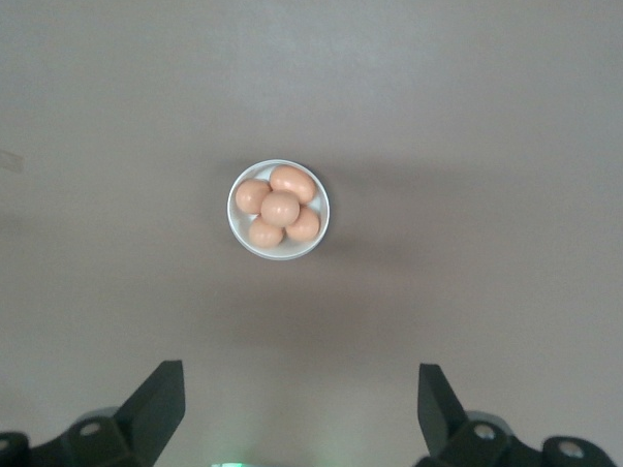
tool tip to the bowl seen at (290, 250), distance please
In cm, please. roughly 32.4 cm
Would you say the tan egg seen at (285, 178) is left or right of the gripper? It's left for the tan egg seen at (285, 178).
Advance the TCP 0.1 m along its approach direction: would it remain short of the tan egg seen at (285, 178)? yes
